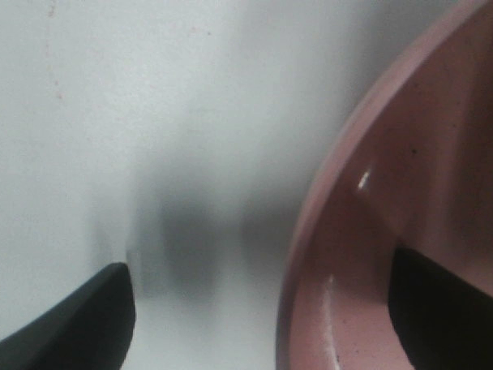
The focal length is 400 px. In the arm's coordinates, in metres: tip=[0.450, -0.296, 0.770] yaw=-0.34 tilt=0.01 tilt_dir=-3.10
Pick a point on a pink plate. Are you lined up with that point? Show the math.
Pink plate: at (319, 235)
Spot straight below the gripper: (269, 294)
Gap right in the image ≈ 0.013 m
Gap up in the image ≈ 0.023 m
Image right, in the arm's axes = (cos(yaw), sin(yaw)) = (cos(-0.34), sin(-0.34)) = (0.943, -0.333)
Image up, in the arm's axes = (-sin(yaw), cos(yaw)) = (0.333, 0.943)
Move = gap right × image right + gap up × image up = 0.013 × (0.943, -0.333) + 0.023 × (0.333, 0.943) = (0.020, 0.017) m
Goal = tip + move = (0.450, -0.296) + (0.020, 0.017) = (0.470, -0.279) m
Distance to move = √(0.020² + 0.017²) = 0.026 m
Lined up (within 0.02 m)? 0.026 ≥ 0.02, so no
